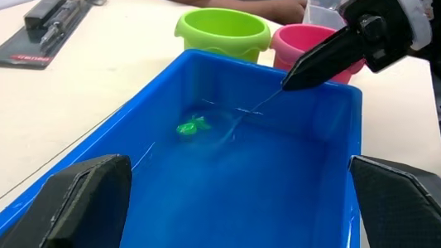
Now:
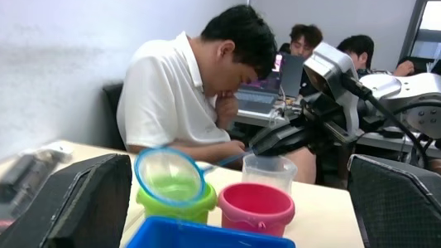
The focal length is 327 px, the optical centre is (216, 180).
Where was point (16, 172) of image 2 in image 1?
[45, 7]
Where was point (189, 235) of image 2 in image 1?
[233, 75]
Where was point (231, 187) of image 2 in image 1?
[289, 27]
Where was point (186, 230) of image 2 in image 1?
[231, 68]
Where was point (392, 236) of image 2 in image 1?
on the gripper
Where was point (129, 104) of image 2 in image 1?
out of view
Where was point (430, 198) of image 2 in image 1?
on the gripper
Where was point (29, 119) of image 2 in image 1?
out of view
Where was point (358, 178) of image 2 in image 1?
on the gripper
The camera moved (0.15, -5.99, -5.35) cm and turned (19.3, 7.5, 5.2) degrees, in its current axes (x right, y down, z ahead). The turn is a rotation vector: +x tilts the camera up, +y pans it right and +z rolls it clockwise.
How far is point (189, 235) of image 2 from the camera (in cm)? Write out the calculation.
In image 1: (233, 75)
Lens distortion: small
Corrected for the turn = (233, 75) rotated by (-19.3, -7.5, -5.2) degrees = (186, 189)
Parallax in y = 189 - 235 = -46 px
Pixels from centre = 189 - 180 = 9 px
Depth = (focal length · move down - pixels from centre · move ahead) / parallax = (327 · (-5.99) - 9 · (-5.35)) / (-46) = (-1958.73 - (-48.15)) / (-46) = -1910.58 / (-46) = 41.5 cm
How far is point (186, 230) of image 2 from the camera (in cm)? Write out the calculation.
In image 1: (231, 68)
Lens distortion: small
Corrected for the turn = (231, 68) rotated by (-19.3, -7.5, -5.2) degrees = (183, 183)
Parallax in y = 183 - 230 = -47 px
Pixels from centre = 183 - 180 = 3 px
Depth = (focal length · move down - pixels from centre · move ahead) / parallax = (327 · (-5.99) - 3 · (-5.35)) / (-47) = (-1958.73 - (-16.05)) / (-47) = -1942.68 / (-47) = 41.3 cm
